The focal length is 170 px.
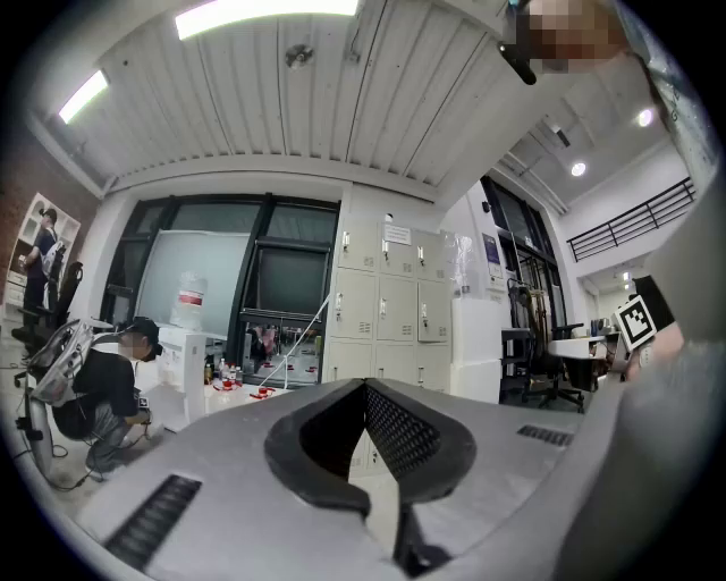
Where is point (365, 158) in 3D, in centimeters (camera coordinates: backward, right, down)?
(-178.0, 1.7, -161.3)

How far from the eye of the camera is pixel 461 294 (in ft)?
4.32

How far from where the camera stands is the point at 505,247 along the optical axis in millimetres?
2791

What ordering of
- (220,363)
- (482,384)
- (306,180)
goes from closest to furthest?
(482,384)
(220,363)
(306,180)

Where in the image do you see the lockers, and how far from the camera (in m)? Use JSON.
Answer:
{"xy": [386, 305], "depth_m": 1.144}

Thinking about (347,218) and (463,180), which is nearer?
(347,218)

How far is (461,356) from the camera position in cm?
112.6

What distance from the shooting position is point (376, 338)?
1075mm

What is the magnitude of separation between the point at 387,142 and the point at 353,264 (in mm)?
1561

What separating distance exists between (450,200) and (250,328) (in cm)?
289.3

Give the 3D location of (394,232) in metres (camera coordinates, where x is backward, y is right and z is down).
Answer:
(-1.301, 0.235, -0.464)

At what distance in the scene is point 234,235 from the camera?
5.728 ft

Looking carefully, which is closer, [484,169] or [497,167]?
[484,169]

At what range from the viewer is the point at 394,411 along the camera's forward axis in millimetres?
76

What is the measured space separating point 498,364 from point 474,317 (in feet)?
1.60

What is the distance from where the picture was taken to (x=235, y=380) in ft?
4.17

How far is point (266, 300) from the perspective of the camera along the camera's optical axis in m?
1.73

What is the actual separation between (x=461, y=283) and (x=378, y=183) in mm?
1534
